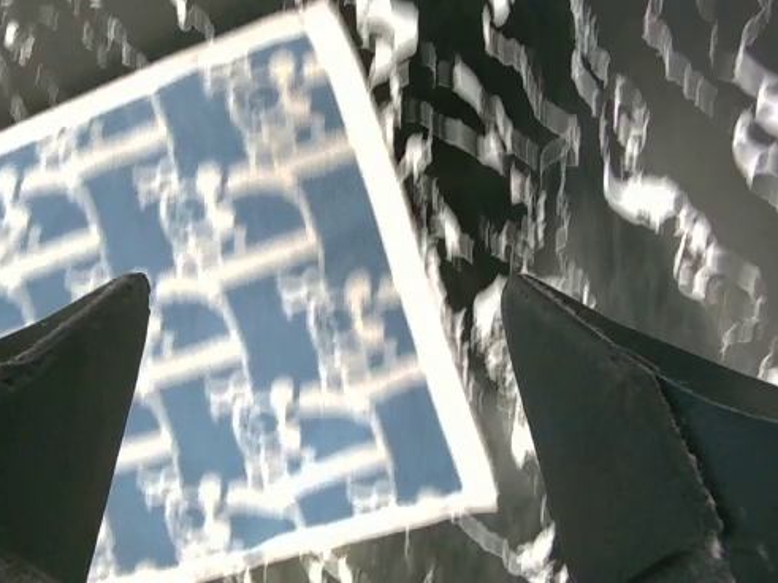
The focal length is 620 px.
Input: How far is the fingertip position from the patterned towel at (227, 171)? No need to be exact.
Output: 17 centimetres.
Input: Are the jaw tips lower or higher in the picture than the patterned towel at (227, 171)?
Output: Lower.
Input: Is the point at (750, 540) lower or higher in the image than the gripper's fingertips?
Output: Lower.
